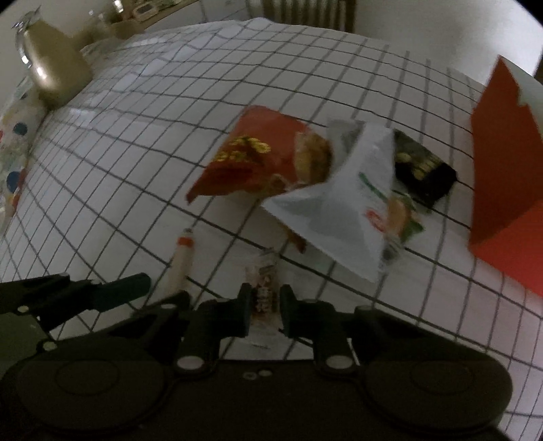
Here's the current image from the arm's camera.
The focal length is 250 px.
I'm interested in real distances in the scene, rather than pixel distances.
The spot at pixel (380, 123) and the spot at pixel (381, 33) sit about 0.906 meters from each other.
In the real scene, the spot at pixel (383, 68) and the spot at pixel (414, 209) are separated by 0.254 meters, point to point.
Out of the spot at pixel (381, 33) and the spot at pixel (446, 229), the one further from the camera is the spot at pixel (381, 33).
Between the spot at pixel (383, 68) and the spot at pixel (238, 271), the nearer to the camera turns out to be the spot at pixel (238, 271).
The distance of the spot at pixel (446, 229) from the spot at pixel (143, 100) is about 0.413 meters.
